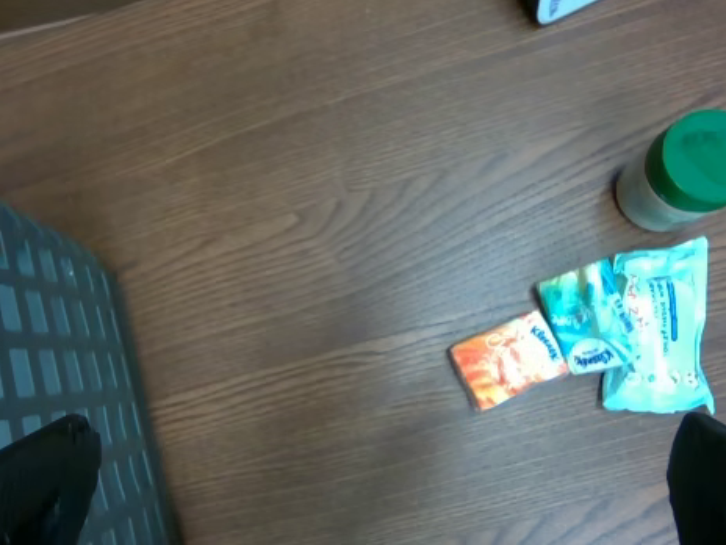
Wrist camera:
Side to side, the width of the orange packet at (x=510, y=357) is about 5 cm.
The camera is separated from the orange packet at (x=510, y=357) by 37 cm.
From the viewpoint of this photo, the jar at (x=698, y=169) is 33 cm away.
